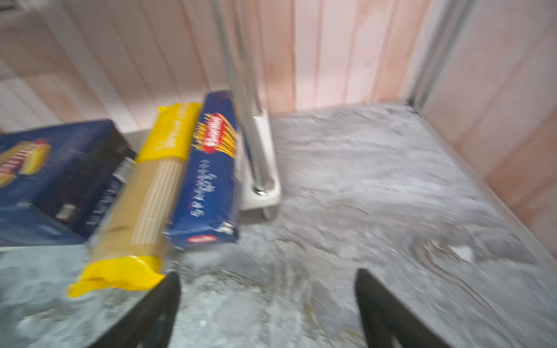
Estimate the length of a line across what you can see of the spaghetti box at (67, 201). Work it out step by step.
True span ~ 16.4 cm
Edges: (65, 124), (69, 244)
Span in pixels = sqrt((69 - 65)**2 + (244 - 124)**2) = 120 px
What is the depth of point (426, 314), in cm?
19.9
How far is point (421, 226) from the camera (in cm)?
25.5
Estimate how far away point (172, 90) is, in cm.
47.0
